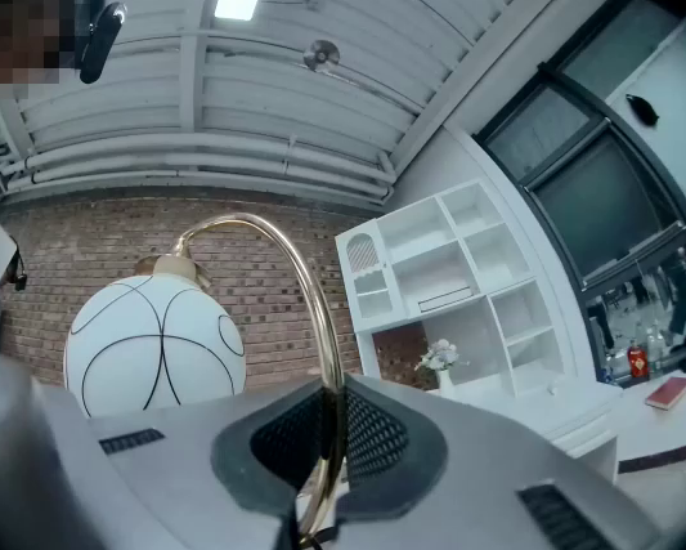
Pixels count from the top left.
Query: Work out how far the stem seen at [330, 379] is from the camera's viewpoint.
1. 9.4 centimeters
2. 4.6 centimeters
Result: 1. 9.4 centimeters
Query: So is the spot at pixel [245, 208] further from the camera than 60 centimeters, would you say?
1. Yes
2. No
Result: 1. Yes
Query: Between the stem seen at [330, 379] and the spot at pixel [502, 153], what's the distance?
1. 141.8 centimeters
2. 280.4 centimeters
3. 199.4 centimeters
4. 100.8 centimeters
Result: 3. 199.4 centimeters
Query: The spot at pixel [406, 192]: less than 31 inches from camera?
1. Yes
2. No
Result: 2. No
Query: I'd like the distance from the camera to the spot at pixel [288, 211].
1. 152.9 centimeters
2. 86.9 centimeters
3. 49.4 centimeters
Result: 1. 152.9 centimeters
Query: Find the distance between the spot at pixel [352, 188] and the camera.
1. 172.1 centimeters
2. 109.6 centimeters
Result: 1. 172.1 centimeters
